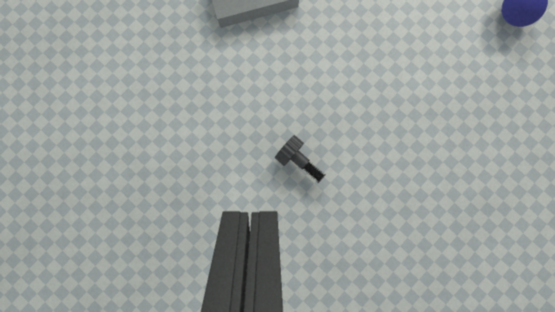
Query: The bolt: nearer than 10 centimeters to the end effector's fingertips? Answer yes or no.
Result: No.
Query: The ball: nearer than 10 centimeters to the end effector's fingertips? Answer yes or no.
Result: No.
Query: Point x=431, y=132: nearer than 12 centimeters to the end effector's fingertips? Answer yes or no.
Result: No.
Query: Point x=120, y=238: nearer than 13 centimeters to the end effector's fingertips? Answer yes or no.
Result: No.
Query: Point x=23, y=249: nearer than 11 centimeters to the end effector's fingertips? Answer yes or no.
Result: No.
